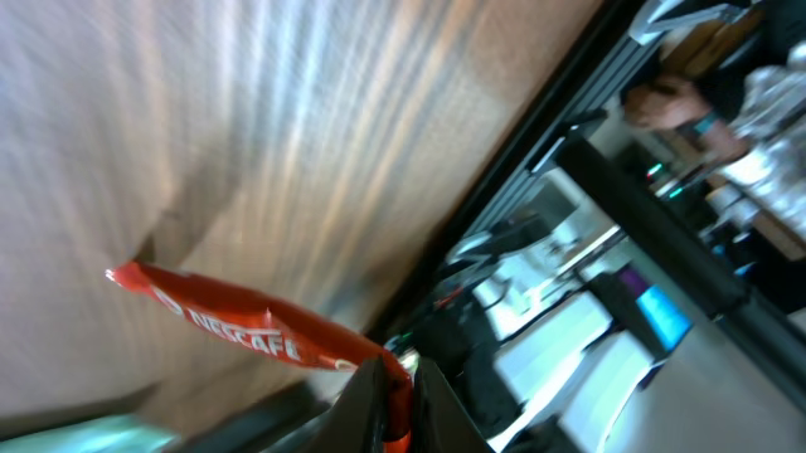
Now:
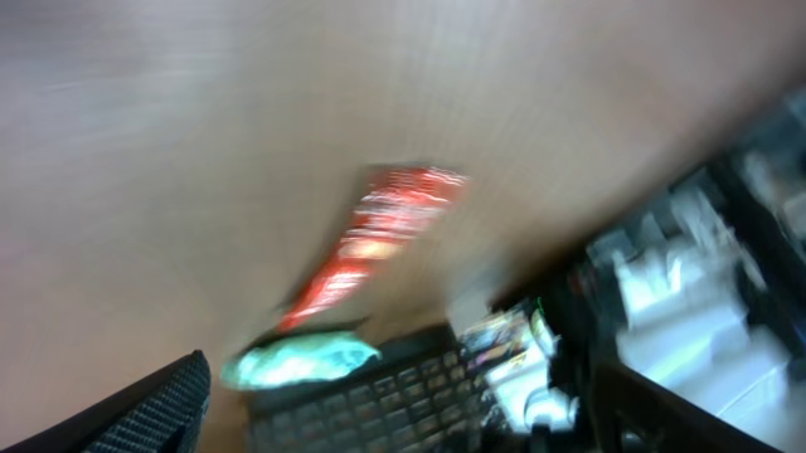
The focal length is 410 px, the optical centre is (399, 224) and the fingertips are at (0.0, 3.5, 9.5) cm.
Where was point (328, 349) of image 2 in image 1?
[71, 449]
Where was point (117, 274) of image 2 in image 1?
out of view
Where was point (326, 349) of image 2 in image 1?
[67, 450]
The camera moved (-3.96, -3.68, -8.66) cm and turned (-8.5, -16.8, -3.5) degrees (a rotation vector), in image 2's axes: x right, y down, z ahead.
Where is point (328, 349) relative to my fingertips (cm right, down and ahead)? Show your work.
Match in image 1: (71, 449)
Lens distortion: small
Corrected for the turn = (71, 449) rotated by (8.5, 16.8, 3.5) degrees = (238, 335)
Disparity in x = 238 − 328 = -90 px
Pixels from centre = 238 − 399 = -161 px
Depth = (focal length × move right − pixels from centre × move ahead) ÷ disparity = (410 × (-3.96) − (-161) × (-8.66)) ÷ (-90) = (-1623.6 − 1394.26) ÷ (-90) = -3017.86 ÷ (-90) = 33.5 cm
Right of the camera = (x − centre x) × depth ÷ focal length = (328 − 399) × 33.5 ÷ 410 = -5.8 cm
Down from the camera = (y − centre y) × depth ÷ focal length = (349 − 224) × 33.5 ÷ 410 = 10.2 cm
Offset = (right, down, depth) − fingertips = (-5.8, 10.2, 33.5) − (0.0, 3.5, 9.5) = (-5.8, 6.7, 24.0) cm
Between the fingers? no
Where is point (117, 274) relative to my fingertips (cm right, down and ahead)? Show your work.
Match in image 1: out of view, so can't triangulate
Depth ≈ 15.1 cm
Right of the camera = (x − centre x) × depth ÷ focal length = (117 − 399) × 15.1 ÷ 410 = -10.4 cm
Down from the camera = (y − centre y) × depth ÷ focal length = (274 − 224) × 15.1 ÷ 410 = 1.8 cm
Offset = (right, down, depth) − fingertips = (-10.4, 1.8, 15.1) − (0.0, 3.5, 9.5) = (-10.4, -1.7, 5.6) cm
Between the fingers? no
